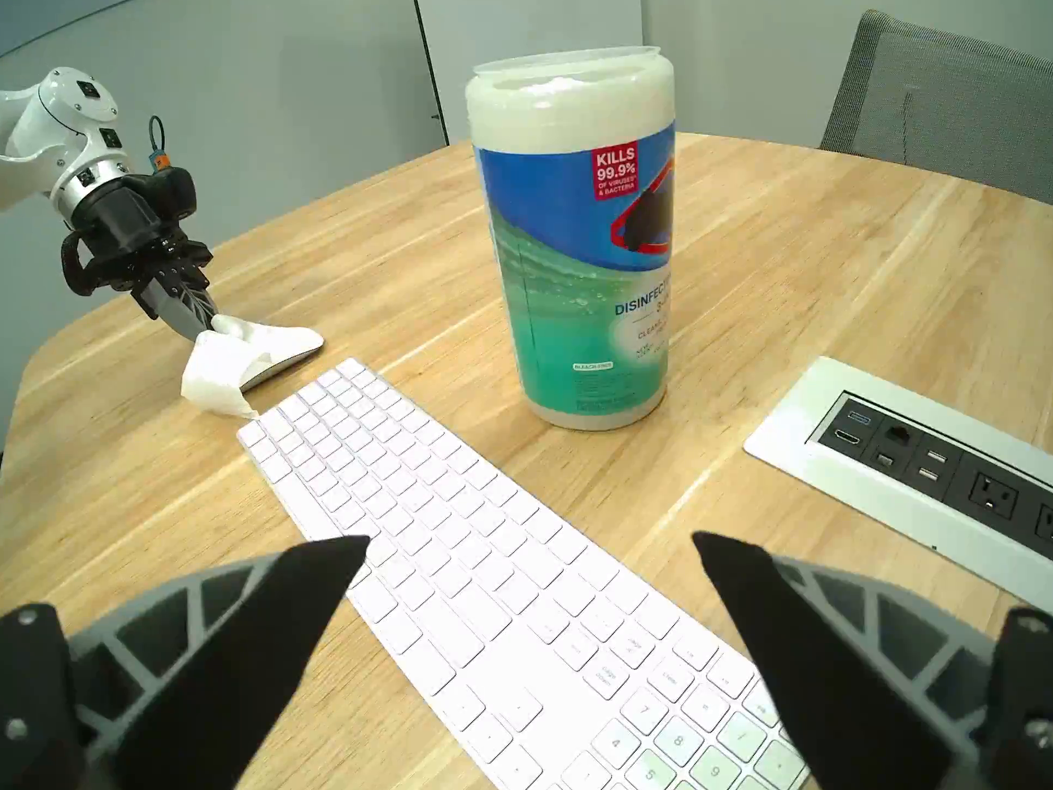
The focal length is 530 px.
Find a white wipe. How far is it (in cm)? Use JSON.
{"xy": [233, 357], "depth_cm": 43.1}
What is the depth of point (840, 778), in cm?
6.3
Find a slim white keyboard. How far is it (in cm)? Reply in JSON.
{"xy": [616, 722], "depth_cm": 21.8}
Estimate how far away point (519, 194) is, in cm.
25.8
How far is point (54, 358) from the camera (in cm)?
57.4
